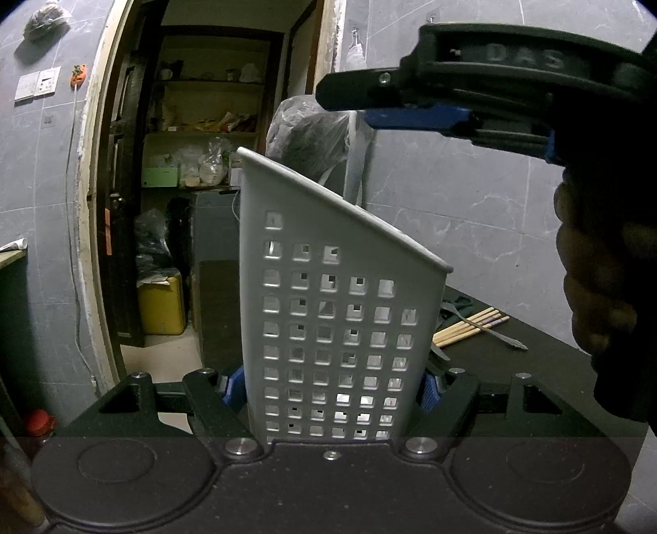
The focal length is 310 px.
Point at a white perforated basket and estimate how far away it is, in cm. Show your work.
Position in the image: (341, 295)
Endpoints: (240, 295), (442, 292)
Size in pixels = sqrt((442 - 240)^2 + (295 - 292)^2) = 202 px
Real size: about 6.9 cm
Distance from the camera = focal length * real size / size in pixels = 310 * 6.9 / 202 = 10.6 cm
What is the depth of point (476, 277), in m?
0.55
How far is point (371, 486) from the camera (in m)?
0.05
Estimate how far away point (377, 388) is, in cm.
11.0
